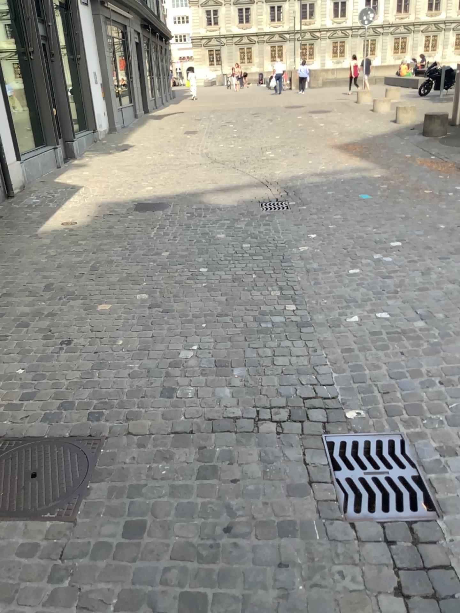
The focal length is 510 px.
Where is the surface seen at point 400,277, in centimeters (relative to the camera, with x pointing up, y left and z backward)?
(18, -136, -404)

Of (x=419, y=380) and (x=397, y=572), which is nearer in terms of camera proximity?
(x=397, y=572)

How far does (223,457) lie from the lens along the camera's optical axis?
2283mm

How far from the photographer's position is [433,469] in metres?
2.16

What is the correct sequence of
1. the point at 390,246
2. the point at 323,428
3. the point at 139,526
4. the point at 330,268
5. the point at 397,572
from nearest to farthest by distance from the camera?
the point at 397,572 → the point at 139,526 → the point at 323,428 → the point at 330,268 → the point at 390,246

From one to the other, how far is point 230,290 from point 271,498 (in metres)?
2.18

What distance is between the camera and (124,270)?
4.47 m

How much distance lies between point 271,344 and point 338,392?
0.62 metres

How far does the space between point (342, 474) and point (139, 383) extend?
1.23 m

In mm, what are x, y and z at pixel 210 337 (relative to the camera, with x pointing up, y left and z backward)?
(-246, 118, -3303)

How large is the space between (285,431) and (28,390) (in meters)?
1.44

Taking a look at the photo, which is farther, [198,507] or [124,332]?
[124,332]

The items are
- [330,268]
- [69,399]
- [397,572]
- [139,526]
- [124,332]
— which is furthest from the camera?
[330,268]

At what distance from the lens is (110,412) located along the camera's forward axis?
262 centimetres

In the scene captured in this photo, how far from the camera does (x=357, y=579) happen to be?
1705 mm

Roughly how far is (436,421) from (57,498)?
175cm

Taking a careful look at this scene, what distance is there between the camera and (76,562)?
5.86 feet

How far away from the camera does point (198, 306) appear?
3.76 metres

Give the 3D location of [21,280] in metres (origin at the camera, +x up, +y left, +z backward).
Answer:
(0.17, 1.78, -4.35)

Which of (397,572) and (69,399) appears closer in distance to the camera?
(397,572)

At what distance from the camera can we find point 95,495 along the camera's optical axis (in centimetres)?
208

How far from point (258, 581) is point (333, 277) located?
2.82 metres

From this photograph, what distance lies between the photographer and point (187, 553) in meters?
1.81
